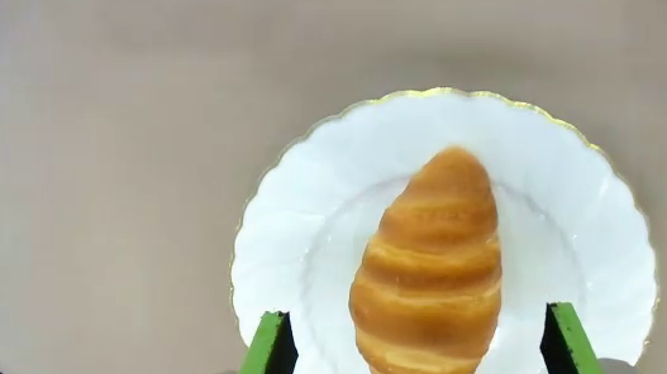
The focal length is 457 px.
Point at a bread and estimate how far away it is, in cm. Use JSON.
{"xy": [429, 273], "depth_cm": 18.6}
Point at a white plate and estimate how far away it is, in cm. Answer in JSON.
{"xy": [565, 203], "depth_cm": 20.0}
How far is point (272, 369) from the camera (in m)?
0.114
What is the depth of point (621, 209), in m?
0.194
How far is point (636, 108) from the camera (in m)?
0.196
